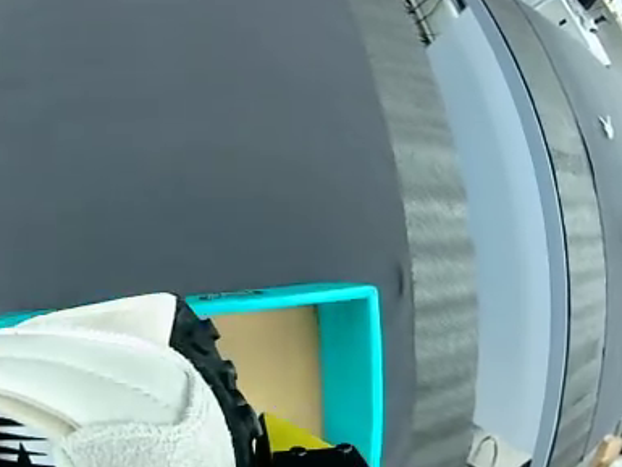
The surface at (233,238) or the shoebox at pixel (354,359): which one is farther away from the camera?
the surface at (233,238)

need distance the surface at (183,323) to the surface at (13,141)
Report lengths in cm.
roughly 41.6 cm

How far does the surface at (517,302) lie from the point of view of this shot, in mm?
roughly 697 mm

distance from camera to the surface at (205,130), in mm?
roughly 377 mm

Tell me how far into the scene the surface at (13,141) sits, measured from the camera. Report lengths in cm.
roughly 30.5 cm

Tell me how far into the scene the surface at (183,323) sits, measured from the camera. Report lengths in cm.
roughly 10.6 cm

